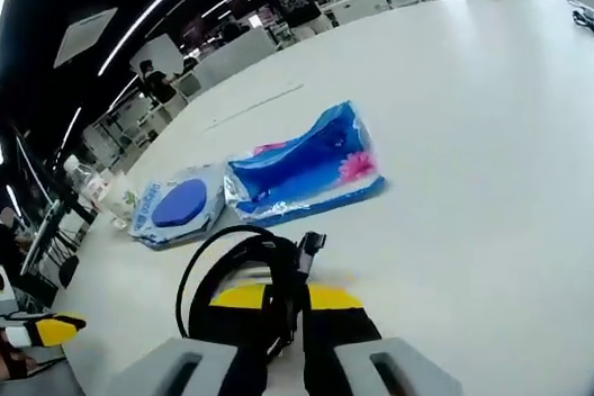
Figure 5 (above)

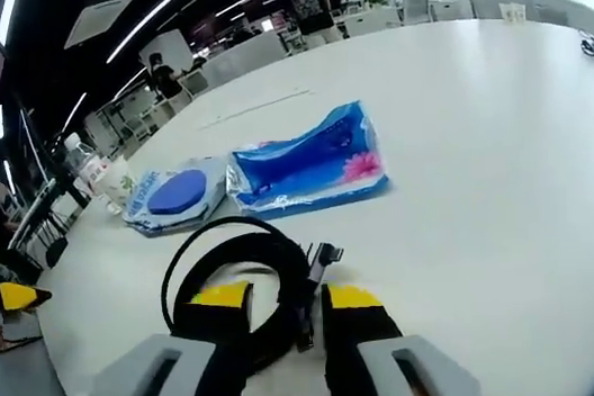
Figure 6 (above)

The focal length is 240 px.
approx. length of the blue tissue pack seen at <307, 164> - 0.134 m.
